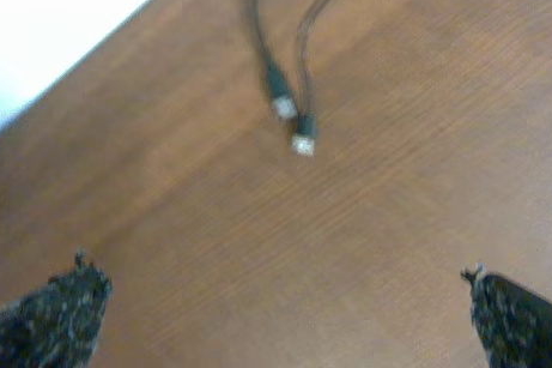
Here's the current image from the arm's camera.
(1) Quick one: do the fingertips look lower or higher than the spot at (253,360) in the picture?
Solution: higher
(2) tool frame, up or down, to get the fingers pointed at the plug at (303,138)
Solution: down
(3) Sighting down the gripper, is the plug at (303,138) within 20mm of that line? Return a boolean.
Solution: false
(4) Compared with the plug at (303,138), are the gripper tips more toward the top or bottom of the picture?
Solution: bottom
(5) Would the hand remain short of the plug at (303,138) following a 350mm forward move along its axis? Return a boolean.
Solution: false
